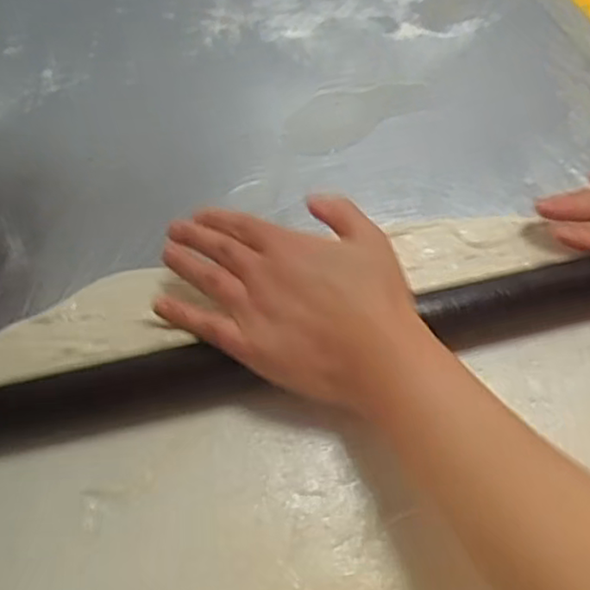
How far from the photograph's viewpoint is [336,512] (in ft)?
1.161

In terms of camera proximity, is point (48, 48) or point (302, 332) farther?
point (48, 48)

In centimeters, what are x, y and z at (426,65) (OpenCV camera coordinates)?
(11.0, -19.2, 53.5)

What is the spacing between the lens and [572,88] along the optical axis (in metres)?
0.517

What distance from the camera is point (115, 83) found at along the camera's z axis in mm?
525

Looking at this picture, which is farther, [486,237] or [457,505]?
[486,237]

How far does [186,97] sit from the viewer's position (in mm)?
512

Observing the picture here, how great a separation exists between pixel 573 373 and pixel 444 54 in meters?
0.296

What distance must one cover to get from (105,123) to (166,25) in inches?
4.93

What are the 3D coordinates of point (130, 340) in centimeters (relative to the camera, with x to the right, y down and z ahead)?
(-10.1, 2.7, 40.6)

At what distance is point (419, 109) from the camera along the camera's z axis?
1.667 feet

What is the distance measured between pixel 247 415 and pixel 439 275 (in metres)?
0.155

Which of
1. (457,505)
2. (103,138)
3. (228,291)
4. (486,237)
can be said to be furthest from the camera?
(103,138)

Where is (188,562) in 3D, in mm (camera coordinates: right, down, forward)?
(-56, 139, 350)

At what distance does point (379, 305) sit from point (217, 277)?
0.100 m

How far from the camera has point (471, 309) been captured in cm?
39.4

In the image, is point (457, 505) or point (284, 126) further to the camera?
point (284, 126)

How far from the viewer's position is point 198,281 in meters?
0.388

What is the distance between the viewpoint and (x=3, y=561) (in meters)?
0.348

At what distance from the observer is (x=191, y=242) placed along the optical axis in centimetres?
40.4

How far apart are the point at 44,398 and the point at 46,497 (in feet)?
0.173

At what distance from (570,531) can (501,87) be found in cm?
37.6

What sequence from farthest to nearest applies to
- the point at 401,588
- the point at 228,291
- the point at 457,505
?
1. the point at 228,291
2. the point at 401,588
3. the point at 457,505
